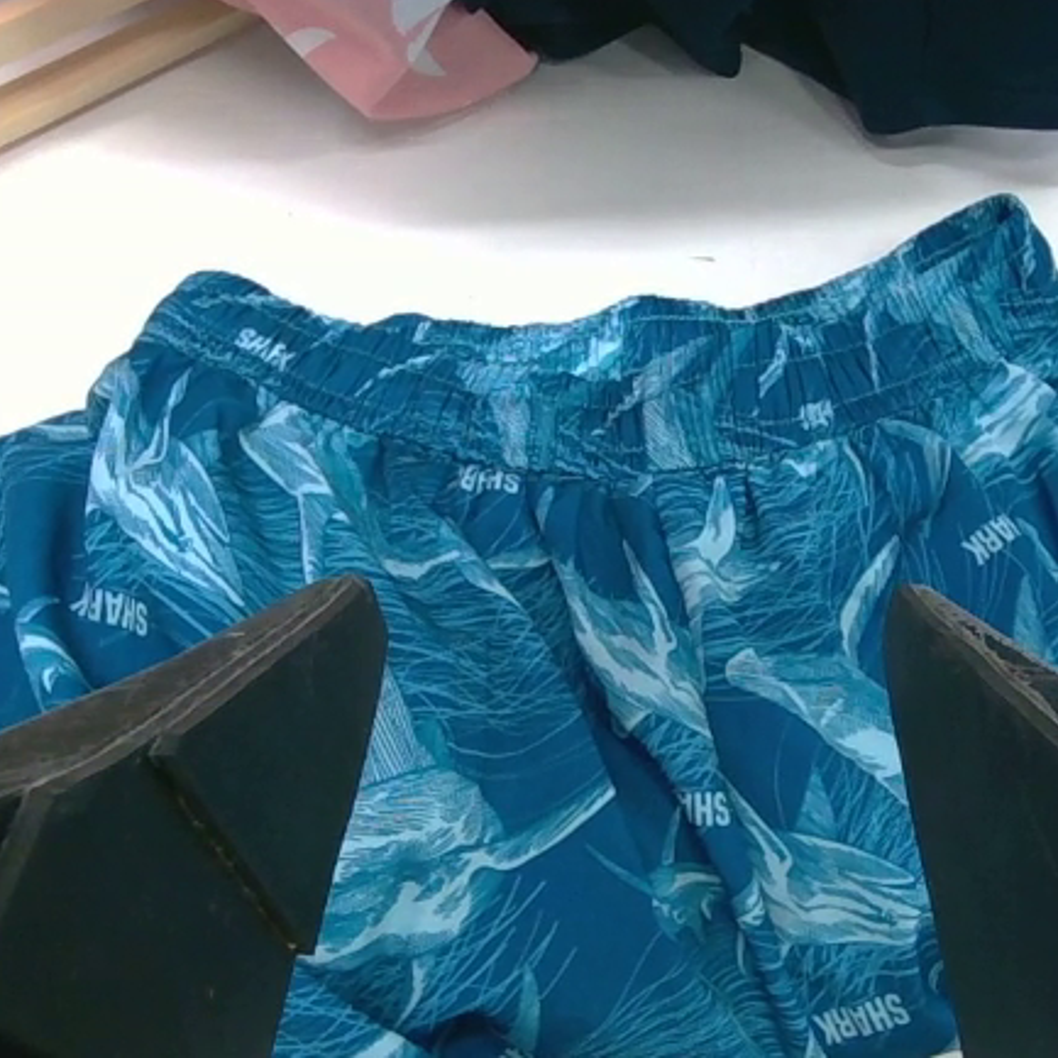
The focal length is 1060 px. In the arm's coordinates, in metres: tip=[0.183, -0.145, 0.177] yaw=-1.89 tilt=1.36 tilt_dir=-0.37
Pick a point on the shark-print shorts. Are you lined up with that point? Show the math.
Shark-print shorts: at (636, 494)
Where the gripper would land if lowered straight down: (534, 780)
Offset right in the image ≈ 0.027 m
Offset up in the image ≈ 0.087 m
Image right, in the arm's axes = (cos(yaw), sin(yaw)) = (cos(-1.89), sin(-1.89)) = (-0.314, -0.949)
Image up, in the arm's axes = (-sin(yaw), cos(yaw)) = (0.949, -0.314)
Move = offset right * image right + offset up * image up = 0.027 * (-0.314, -0.949) + 0.087 * (0.949, -0.314) = (0.074, -0.053) m
Goal = tip + move = (0.183, -0.145) + (0.074, -0.053) = (0.257, -0.198) m
Distance to move = sqrt(0.074^2 + (-0.053)^2) = 0.091 m
Lined up (within 0.02 m)? 0.091 >= 0.02, so no
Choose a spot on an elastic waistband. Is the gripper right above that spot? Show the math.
Elastic waistband: at (665, 384)
Where the gripper would land if lowered straight down: (534, 780)
Offset right in the image ≈ 0.035 m
Offset up in the image ≈ 0.125 m
Image right, in the arm's axes = (cos(yaw), sin(yaw)) = (cos(-1.89), sin(-1.89)) = (-0.314, -0.949)
Image up, in the arm's axes = (-sin(yaw), cos(yaw)) = (0.949, -0.314)
Move = offset right * image right + offset up * image up = 0.035 * (-0.314, -0.949) + 0.125 * (0.949, -0.314) = (0.108, -0.072) m
Goal = tip + move = (0.183, -0.145) + (0.108, -0.072) = (0.291, -0.217) m
Distance to move = sqrt(0.108^2 + (-0.072)^2) = 0.130 m
Lined up (within 0.02 m)? 0.130 >= 0.02, so no
